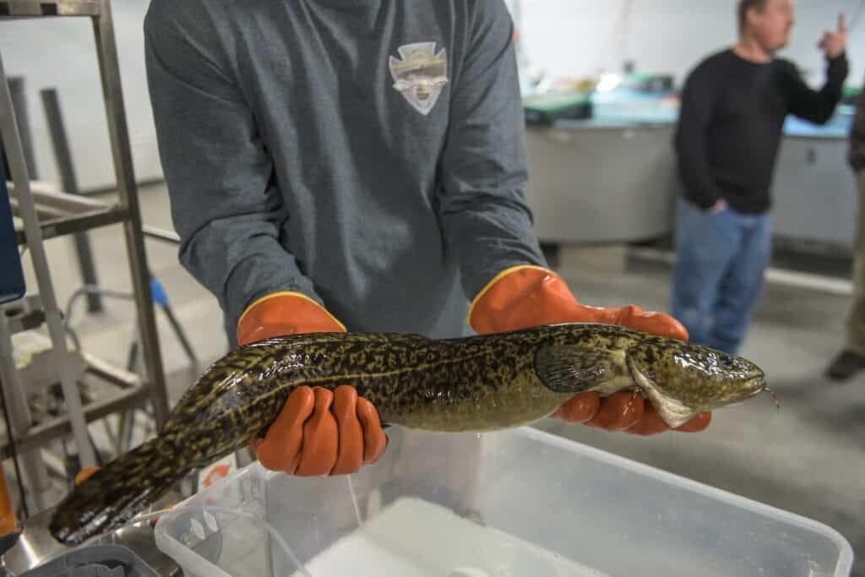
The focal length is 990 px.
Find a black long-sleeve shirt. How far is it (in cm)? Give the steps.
Location: (743, 125)
Edges: (684, 193), (841, 55)
Apparent span = sqrt((841 - 684)^2 + (193 - 55)^2) = 209 px
Real span: about 74.4 cm
Distance from the camera = focal length * real span / apparent span = 990 * 74.4 / 209 = 352.4 cm
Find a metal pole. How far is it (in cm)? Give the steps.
Location: (72, 190)
Edges: (47, 88), (98, 312)
Apparent span = sqrt((98 - 47)^2 + (312 - 88)^2) = 230 px
Real span: about 88.2 cm
Distance from the camera = focal length * real span / apparent span = 990 * 88.2 / 230 = 379.6 cm
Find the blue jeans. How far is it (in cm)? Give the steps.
Location: (719, 273)
Edges: (714, 347), (726, 209)
Apparent span = sqrt((726 - 714)^2 + (347 - 209)^2) = 139 px
Real span: about 51.4 cm
Distance from the camera = focal length * real span / apparent span = 990 * 51.4 / 139 = 366.1 cm
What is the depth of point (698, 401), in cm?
198.8
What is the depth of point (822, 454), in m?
3.199
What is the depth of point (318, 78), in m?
2.075
